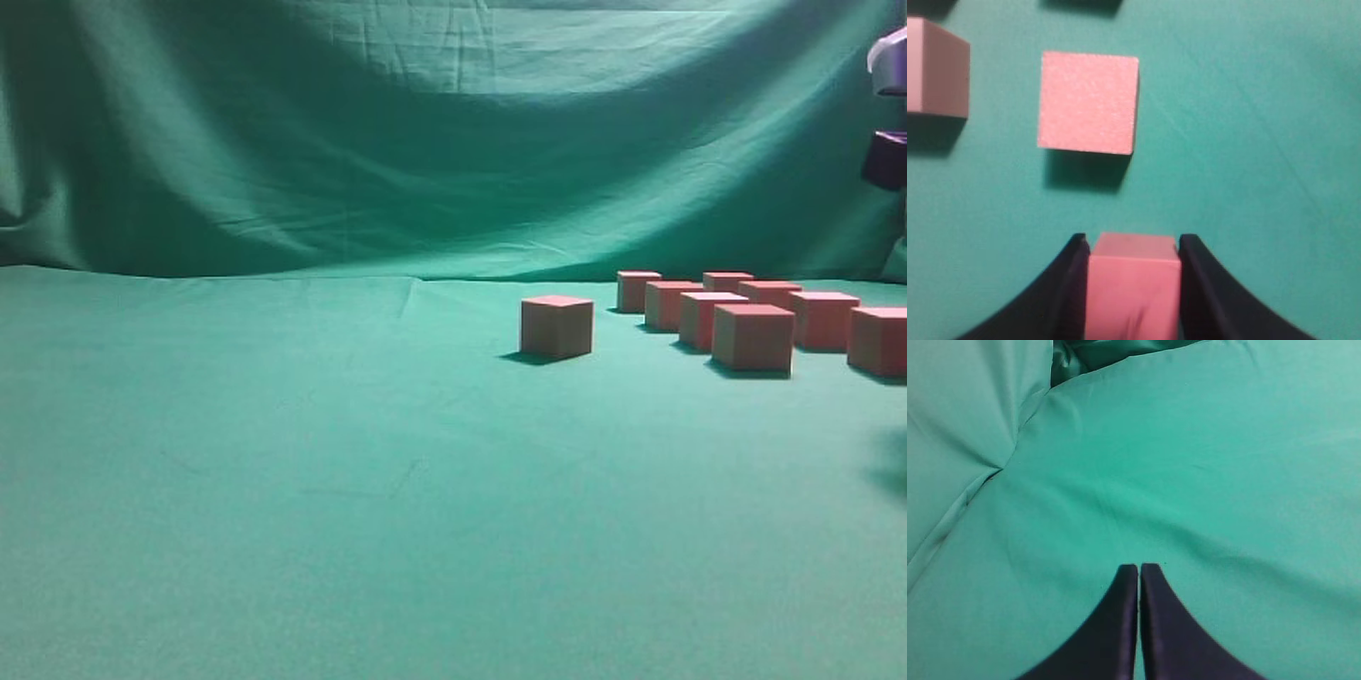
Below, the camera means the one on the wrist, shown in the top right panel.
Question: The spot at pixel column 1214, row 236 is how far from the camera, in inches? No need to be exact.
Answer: Around 6 inches.

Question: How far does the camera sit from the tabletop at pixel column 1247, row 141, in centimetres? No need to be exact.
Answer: Around 14 centimetres.

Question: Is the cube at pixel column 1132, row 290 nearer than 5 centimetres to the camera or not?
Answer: No.

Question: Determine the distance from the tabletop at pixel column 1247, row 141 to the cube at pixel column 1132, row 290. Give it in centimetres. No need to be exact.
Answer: Around 8 centimetres.

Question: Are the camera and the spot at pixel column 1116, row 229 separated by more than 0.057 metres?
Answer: Yes.

